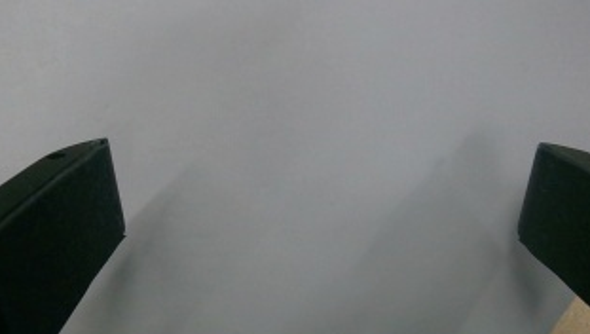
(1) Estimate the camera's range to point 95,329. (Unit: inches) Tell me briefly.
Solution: In camera coordinates, point 95,329 has a depth of 3.8 in.
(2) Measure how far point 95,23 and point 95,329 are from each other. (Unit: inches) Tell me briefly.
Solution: Point 95,23 and point 95,329 sit about 3.5 in from each other.
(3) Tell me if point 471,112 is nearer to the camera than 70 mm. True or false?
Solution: false
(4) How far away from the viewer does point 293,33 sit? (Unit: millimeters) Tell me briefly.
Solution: From the viewpoint of this photo, point 293,33 is 126 mm away.
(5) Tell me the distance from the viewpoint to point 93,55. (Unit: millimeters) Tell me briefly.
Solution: Relative to the camera, point 93,55 sits at a depth of 124 mm.
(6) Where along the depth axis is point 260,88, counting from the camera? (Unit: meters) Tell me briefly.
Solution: Point 260,88 sits 0.119 m from the camera.
